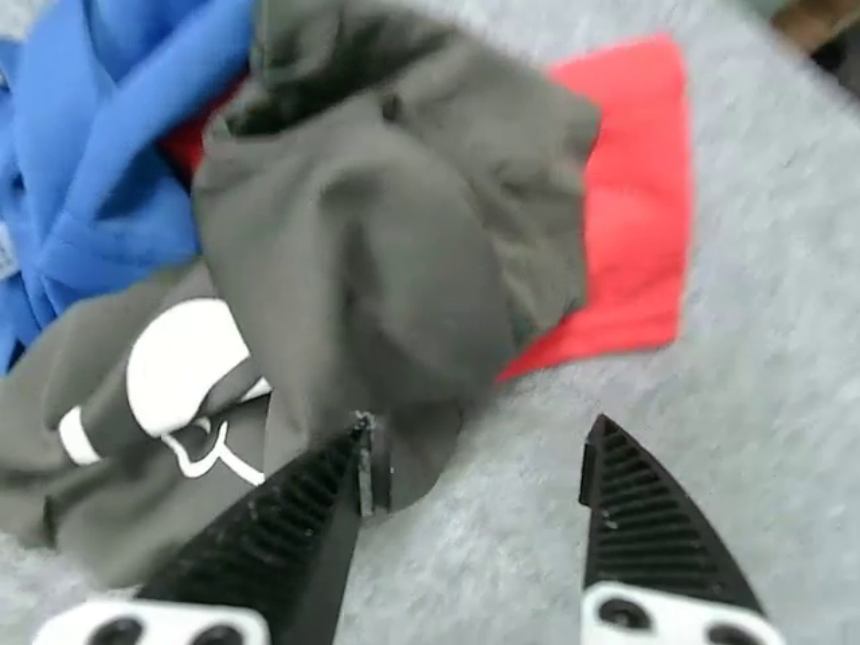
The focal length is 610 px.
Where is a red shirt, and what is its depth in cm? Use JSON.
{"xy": [632, 217], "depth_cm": 22.4}
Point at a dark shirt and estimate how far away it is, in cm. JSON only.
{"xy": [391, 229], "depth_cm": 14.7}
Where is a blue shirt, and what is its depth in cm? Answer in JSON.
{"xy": [81, 135], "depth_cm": 15.5}
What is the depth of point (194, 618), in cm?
7.2
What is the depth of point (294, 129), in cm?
15.4
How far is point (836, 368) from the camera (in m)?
0.263
